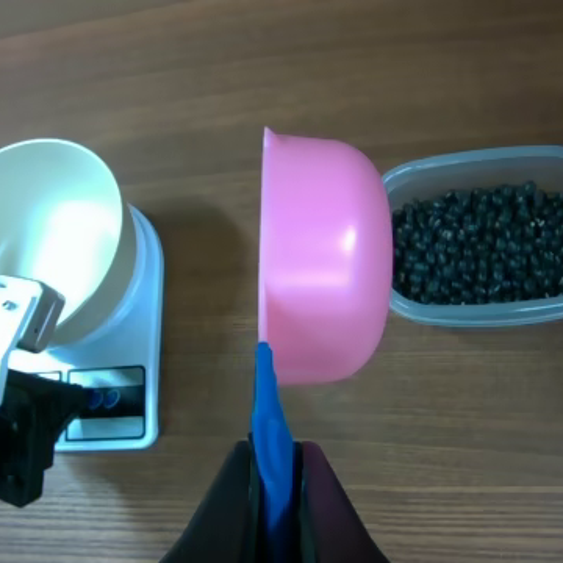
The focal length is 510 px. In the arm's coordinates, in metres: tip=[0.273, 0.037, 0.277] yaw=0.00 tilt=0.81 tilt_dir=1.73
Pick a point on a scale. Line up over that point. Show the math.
Scale: pixel (121, 398)
Where the gripper would land: (347, 473)
Gap right in the image ≈ -0.170 m
Gap up in the image ≈ 0.054 m
Image right, in the arm's axes = (cos(yaw), sin(yaw)) = (cos(0.00), sin(0.00)) = (1.000, 0.000)
Image up, in the arm's axes = (-sin(yaw), cos(yaw)) = (0.000, 1.000)
Move = gap right × image right + gap up × image up = -0.170 × (1.000, 0.000) + 0.054 × (0.000, 1.000) = (-0.170, 0.054) m
Target = tip + move = (0.273, 0.037) + (-0.170, 0.054) = (0.103, 0.091) m
Distance to move = √((-0.170)² + 0.054²) = 0.178 m
Already lined up (within 0.02 m)? 0.178 ≥ 0.02, so no
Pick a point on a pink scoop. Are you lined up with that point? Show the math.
Pink scoop: pixel (321, 257)
Where the gripper would land: (347, 473)
Gap right in the image ≈ 0.009 m, ignoring height (the point only appears left of the landing spot because of the viewpoint)
Gap up in the image ≈ 0.043 m
Image right, in the arm's axes = (cos(yaw), sin(yaw)) = (cos(0.00), sin(0.00)) = (1.000, 0.000)
Image up, in the arm's axes = (-sin(yaw), cos(yaw)) = (0.000, 1.000)
Move = gap right × image right + gap up × image up = 0.009 × (1.000, 0.000) + 0.043 × (0.000, 1.000) = (0.009, 0.043) m
Target = tip + move = (0.273, 0.037) + (0.009, 0.043) = (0.282, 0.080) m
Distance to move = √(0.009² + 0.043²) = 0.044 m
Lined up (within 0.02 m)? 0.044 ≥ 0.02, so no
